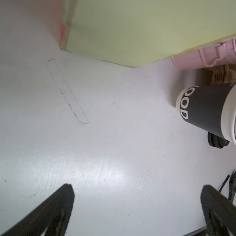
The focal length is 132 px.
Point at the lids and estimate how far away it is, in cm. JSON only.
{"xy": [215, 140], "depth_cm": 38.2}
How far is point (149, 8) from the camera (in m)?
0.084
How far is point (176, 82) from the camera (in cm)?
29.0
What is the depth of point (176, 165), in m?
0.335
